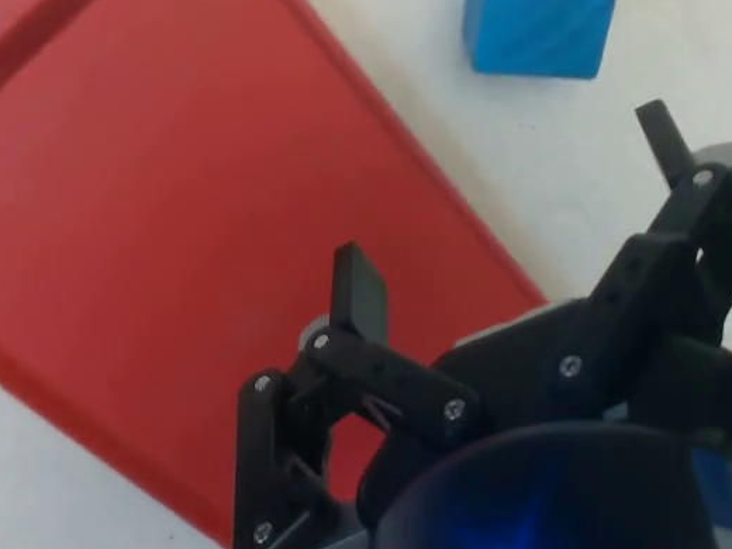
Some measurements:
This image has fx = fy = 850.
Question: Who's closer to the camera, point x=103, y=6 or the large blue block at x=542, y=9?
Answer: The large blue block at x=542, y=9

Question: Camera-to-point x=369, y=48 range in cm?
Answer: 38.1 centimeters

Question: In this picture, how far from the camera is point x=4, y=234 in cm?
Answer: 43.0 centimeters

